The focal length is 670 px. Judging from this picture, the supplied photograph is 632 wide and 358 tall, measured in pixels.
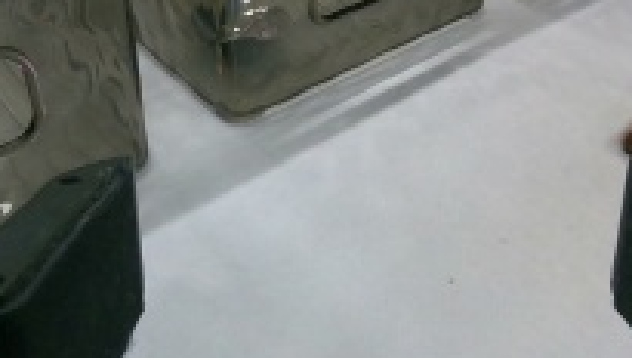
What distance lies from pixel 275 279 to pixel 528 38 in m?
0.179

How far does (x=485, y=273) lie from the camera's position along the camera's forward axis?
0.202 metres

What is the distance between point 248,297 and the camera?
0.191 m

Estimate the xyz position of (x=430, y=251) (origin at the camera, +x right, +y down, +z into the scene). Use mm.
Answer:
(35, 22, 207)

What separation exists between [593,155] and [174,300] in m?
0.158

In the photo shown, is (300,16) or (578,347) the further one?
(300,16)

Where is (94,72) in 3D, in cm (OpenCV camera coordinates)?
(-6.3, -3.0, 18.9)

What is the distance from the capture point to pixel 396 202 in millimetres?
222

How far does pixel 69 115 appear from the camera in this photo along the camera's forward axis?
192mm

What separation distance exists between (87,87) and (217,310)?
7.3cm

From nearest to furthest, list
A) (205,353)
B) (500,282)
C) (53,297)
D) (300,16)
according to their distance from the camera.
(53,297), (205,353), (500,282), (300,16)

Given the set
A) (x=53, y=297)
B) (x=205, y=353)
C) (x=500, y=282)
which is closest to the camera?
(x=53, y=297)

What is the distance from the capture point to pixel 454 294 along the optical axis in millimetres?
195

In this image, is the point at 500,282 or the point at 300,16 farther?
the point at 300,16

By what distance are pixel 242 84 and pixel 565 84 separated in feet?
0.451

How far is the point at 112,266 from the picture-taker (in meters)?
0.089

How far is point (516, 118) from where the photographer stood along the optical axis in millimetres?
258

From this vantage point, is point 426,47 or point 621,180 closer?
point 621,180

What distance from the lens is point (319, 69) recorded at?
25.5cm

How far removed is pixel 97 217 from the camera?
0.083 meters

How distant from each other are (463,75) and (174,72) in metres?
0.119

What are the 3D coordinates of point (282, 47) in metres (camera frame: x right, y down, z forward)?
(-0.012, -0.046, 0.235)

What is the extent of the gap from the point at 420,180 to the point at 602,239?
61mm
